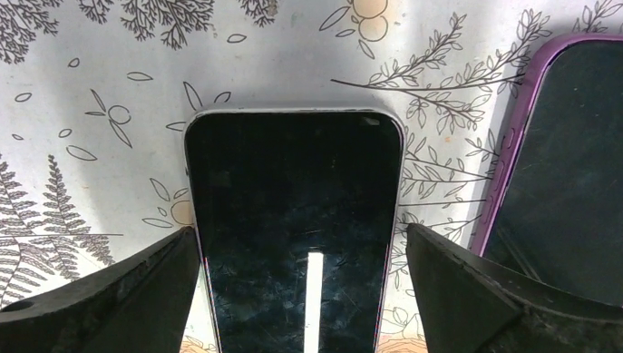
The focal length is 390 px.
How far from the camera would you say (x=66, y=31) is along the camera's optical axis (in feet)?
0.376

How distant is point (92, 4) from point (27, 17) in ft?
0.065

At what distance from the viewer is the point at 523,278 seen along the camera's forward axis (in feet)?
0.306

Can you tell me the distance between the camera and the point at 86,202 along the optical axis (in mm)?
140

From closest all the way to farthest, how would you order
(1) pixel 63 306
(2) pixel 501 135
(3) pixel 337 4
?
(1) pixel 63 306, (3) pixel 337 4, (2) pixel 501 135

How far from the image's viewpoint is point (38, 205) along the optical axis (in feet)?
0.459

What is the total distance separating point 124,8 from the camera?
11.3 cm

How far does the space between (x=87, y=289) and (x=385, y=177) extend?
0.091 m

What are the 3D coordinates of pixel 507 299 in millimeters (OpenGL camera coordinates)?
(39, -24, -78)

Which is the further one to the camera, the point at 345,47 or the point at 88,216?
the point at 88,216

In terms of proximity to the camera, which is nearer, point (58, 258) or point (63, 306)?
point (63, 306)

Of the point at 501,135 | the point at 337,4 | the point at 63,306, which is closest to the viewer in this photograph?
the point at 63,306

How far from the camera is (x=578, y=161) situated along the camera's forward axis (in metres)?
0.134

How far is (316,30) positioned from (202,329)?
0.134 metres

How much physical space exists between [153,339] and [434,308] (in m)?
0.080

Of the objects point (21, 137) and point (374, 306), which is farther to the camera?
point (374, 306)

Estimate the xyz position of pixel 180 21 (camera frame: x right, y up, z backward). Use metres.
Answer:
(-0.038, 0.046, -0.115)

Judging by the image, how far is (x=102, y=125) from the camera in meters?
0.128

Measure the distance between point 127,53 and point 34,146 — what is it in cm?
4.8

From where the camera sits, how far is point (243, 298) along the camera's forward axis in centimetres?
15.4

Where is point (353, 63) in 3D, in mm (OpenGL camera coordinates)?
(13, 35, -124)

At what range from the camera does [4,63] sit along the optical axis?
0.385 ft
